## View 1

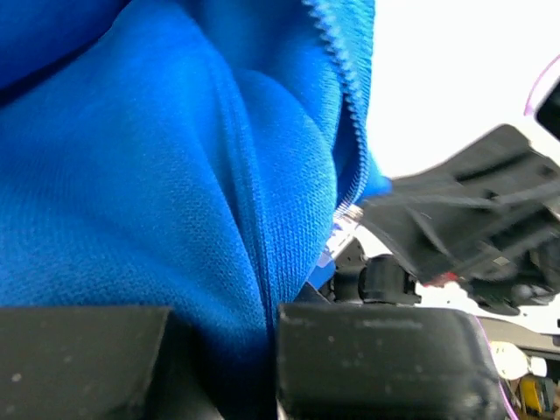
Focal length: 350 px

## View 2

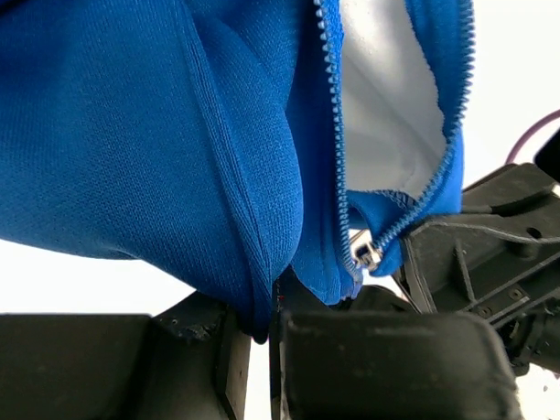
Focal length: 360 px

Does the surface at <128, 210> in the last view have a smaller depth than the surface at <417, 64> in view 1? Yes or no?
yes
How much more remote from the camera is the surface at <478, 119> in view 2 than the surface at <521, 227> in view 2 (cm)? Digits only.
41.4
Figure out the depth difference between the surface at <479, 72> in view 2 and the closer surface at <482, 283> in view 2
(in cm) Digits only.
38.1
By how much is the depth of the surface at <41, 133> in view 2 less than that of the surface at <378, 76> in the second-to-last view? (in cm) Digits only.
56.0
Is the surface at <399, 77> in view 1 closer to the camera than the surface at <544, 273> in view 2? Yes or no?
no
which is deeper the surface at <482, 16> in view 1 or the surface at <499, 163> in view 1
surface at <482, 16> in view 1
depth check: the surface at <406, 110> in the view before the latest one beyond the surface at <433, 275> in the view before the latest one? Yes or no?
yes
